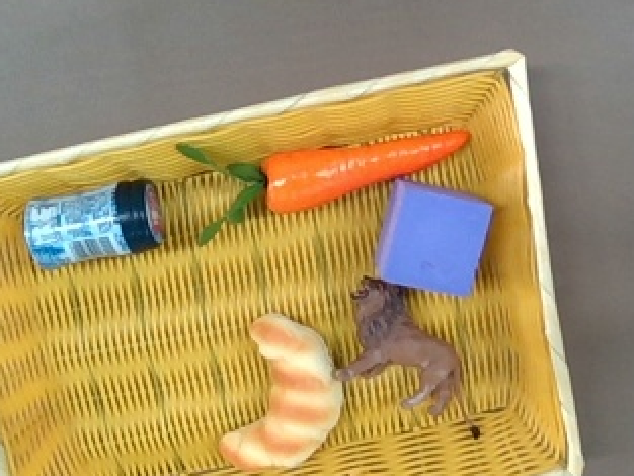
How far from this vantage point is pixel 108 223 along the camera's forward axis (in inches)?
20.62

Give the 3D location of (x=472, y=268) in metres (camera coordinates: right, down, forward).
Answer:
(0.102, 0.020, 0.506)

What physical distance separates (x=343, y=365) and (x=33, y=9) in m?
0.328

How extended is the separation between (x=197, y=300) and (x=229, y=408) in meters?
0.084

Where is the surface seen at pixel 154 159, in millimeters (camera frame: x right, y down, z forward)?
(-106, -52, 528)

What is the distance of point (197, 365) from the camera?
58.1 cm

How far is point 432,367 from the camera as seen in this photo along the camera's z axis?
0.546 meters

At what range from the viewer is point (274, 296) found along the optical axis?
1.872ft

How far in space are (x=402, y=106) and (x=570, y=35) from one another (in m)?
0.135

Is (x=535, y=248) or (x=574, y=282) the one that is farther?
(x=574, y=282)

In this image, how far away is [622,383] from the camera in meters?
0.566

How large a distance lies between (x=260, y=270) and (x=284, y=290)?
0.023 metres

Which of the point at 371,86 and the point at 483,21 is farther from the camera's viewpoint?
the point at 483,21

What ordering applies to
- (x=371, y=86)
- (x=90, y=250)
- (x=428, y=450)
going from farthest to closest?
(x=428, y=450) → (x=90, y=250) → (x=371, y=86)

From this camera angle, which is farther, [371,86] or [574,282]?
[574,282]

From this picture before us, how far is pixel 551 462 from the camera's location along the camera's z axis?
0.526 m

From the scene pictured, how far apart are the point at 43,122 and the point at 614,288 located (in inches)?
16.64

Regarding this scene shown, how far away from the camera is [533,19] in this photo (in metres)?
0.533

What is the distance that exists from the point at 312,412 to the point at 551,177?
0.237 m

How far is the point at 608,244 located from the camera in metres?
0.552

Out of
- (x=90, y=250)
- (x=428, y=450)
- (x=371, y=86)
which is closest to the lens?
(x=371, y=86)

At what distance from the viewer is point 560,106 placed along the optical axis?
1.772ft

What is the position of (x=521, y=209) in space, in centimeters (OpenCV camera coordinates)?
(13.3, -1.8, 50.1)
